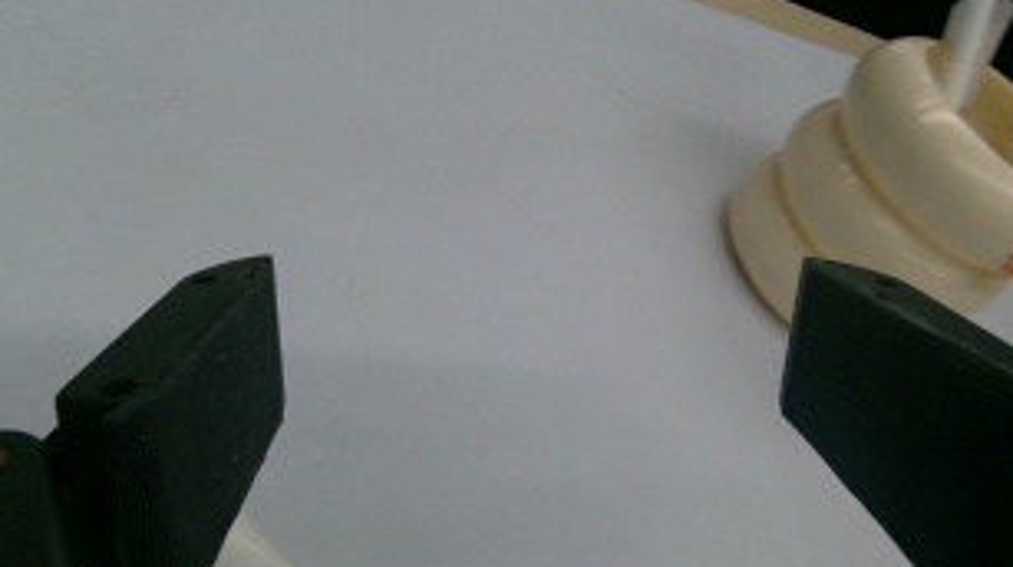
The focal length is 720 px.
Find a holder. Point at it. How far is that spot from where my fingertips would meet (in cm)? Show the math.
Where the fingertips would meet: pixel (552, 337), depth: about 11.2 cm
Holder: pixel (928, 189), depth: about 23.9 cm
Forward = object depth - fingertip depth = 23.9 - 11.2 = 12.7 cm
Right of the fingertips: about 13.9 cm
Down from the fingertips: about -4.2 cm
Straight-line distance = sqrt(forward^2 + right^2 + down^2) = sqrt(12.7^2 + 13.9^2 + (-4.2)^2) = 19.3 cm
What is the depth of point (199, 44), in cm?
23.6
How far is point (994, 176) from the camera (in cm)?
22.8
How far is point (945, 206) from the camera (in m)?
0.24
